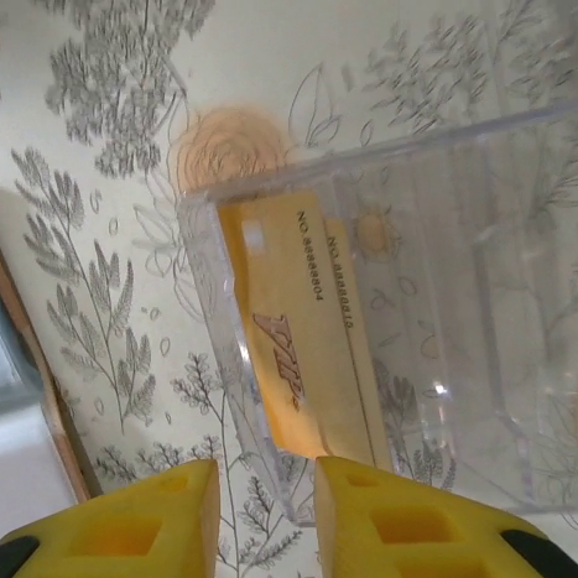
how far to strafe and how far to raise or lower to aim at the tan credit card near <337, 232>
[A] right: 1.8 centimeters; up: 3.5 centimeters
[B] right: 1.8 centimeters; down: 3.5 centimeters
A
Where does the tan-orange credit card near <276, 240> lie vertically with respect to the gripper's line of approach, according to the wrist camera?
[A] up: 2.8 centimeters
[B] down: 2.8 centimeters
A
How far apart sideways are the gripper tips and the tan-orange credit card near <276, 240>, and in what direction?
Right: 0.3 centimeters
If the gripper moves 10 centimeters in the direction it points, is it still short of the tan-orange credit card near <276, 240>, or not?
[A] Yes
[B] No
B
